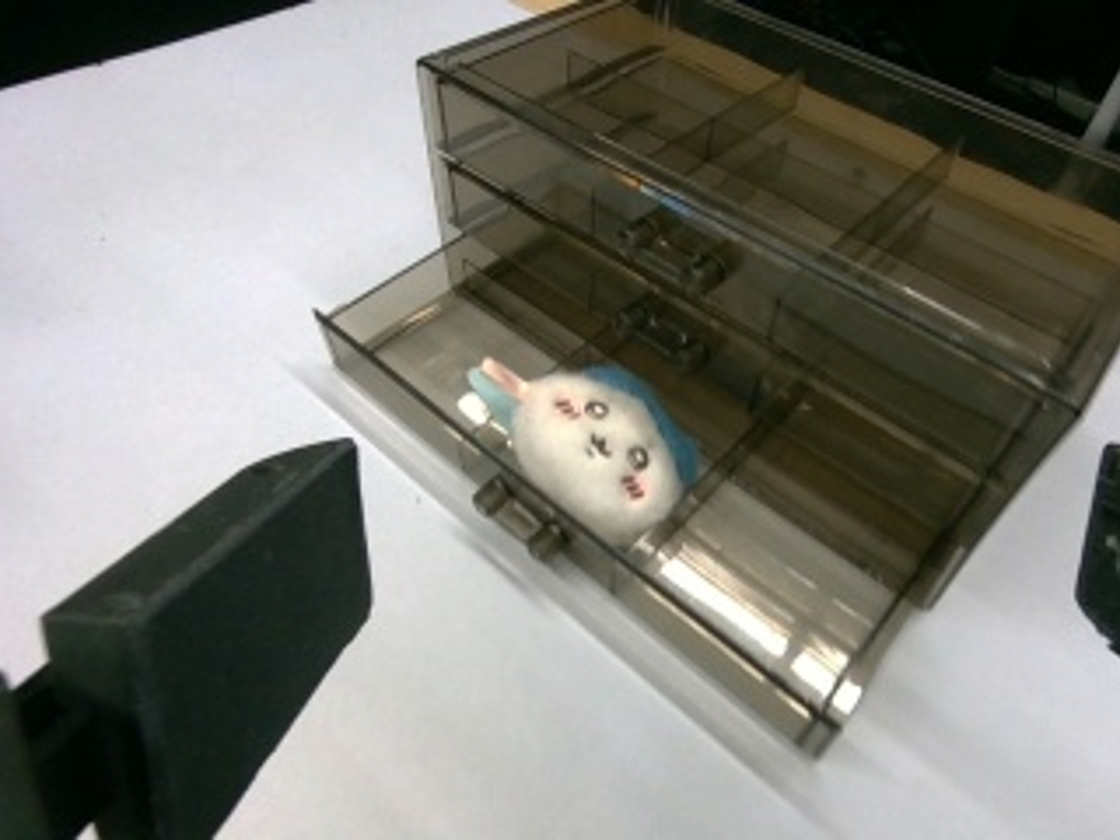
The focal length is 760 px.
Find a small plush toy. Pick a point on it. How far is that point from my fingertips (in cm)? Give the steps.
Where the fingertips would meet: at (713, 463), depth ≈ 11.2 cm
Small plush toy: at (607, 453), depth ≈ 23.9 cm
Ahead = object depth - fingertip depth = 23.9 - 11.2 = 12.7 cm
Right of the fingertips ≈ -2.3 cm
Down from the fingertips ≈ 0.4 cm
Total distance = sqrt(ahead^2 + right^2 + down^2) = sqrt(12.7^2 + (-2.3)^2 + 0.4^2) = 12.9 cm
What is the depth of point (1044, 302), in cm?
28.2
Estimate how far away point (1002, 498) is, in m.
0.204
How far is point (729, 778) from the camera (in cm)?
21.5
